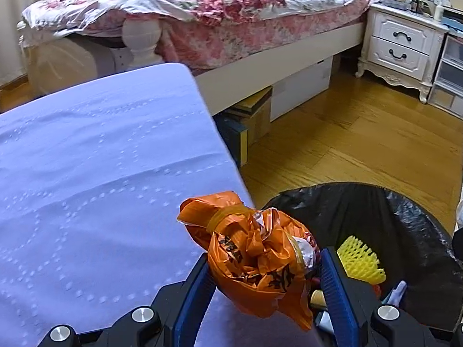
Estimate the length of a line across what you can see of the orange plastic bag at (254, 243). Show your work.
Actual size ≈ 3.8 cm
Endpoints: (232, 301), (268, 208)
Size in the image = √((268 - 232)² + (301 - 208)²) = 100 px
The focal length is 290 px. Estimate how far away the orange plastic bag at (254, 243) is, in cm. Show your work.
Depth = focal length · actual size / size in the image = 290 · 3.8 / 100 = 11.0 cm
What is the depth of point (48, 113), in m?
0.29
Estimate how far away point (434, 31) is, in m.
1.40
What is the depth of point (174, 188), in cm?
20.0
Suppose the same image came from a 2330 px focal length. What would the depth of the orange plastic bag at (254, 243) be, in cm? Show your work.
Depth = focal length · actual size / size in the image = 2330 · 3.8 / 100 = 88.5 cm
